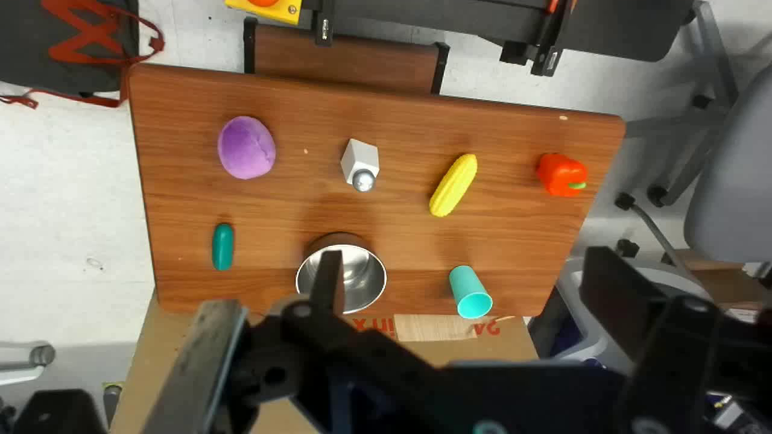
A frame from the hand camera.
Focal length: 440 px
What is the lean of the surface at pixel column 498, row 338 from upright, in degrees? roughly 13°
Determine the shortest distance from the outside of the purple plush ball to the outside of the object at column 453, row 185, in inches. roughly 8.1 in
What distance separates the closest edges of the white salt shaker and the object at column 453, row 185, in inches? roughly 3.7 in
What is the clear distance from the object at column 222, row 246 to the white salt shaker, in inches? roughly 6.5 in
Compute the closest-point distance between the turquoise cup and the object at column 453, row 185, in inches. roughly 4.8 in
